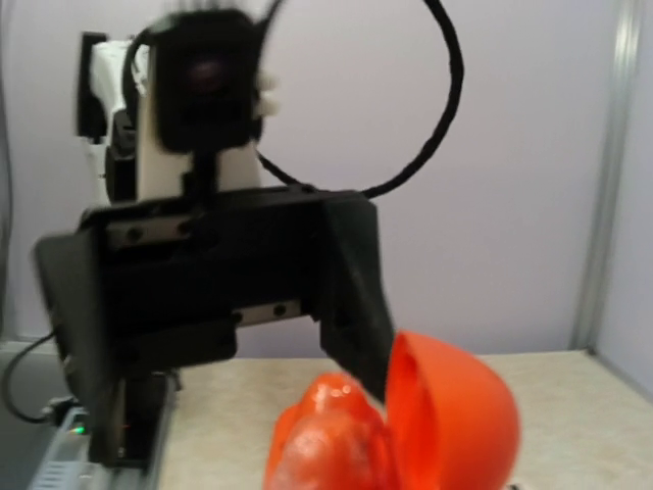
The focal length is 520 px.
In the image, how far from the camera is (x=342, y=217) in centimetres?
19.0

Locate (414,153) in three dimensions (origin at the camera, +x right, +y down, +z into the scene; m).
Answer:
(0.147, -0.144, 0.807)

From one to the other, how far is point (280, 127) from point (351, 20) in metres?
0.191

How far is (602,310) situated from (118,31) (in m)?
0.952

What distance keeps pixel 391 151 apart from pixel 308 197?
2.041 feet

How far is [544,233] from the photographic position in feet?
2.888

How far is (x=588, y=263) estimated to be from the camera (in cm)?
90.5

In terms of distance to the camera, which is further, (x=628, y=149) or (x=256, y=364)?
(x=628, y=149)

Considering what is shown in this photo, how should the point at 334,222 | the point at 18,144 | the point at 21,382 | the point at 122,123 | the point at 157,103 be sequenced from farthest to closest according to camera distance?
the point at 18,144, the point at 21,382, the point at 122,123, the point at 334,222, the point at 157,103

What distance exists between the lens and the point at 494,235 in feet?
2.836

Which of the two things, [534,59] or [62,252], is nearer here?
[62,252]

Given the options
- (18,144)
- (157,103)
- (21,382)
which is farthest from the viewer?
(18,144)

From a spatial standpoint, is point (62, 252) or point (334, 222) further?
point (334, 222)

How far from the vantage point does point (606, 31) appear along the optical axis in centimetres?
80.7

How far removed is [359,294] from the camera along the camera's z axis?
166mm

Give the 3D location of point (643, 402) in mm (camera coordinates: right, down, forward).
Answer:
(494, 241, 705)

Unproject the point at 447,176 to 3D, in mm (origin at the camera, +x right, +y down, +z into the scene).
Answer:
(203, -112, 824)

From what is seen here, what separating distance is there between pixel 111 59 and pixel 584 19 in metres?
0.766

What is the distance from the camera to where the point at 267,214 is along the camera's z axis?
19.3 cm

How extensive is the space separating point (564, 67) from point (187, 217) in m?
0.823

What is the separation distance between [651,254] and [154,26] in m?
0.877

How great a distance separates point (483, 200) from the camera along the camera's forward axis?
0.845 meters

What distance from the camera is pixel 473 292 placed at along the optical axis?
0.885 m
